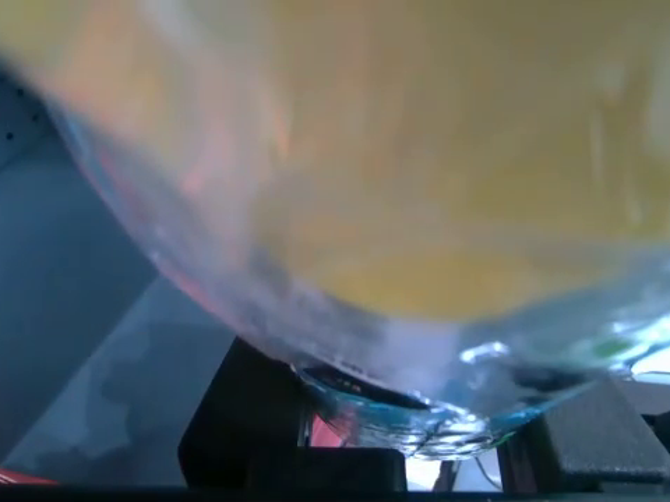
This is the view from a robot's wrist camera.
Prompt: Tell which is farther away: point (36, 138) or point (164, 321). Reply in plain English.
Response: Point (36, 138) is deeper.

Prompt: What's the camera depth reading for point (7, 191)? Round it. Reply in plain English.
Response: 0.34 metres, roughly.

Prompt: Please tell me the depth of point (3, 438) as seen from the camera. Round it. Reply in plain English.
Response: Roughly 0.25 metres.

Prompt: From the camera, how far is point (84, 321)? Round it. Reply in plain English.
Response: Estimated at 0.29 metres.

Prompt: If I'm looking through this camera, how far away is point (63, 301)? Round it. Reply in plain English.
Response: About 0.30 metres from the camera.

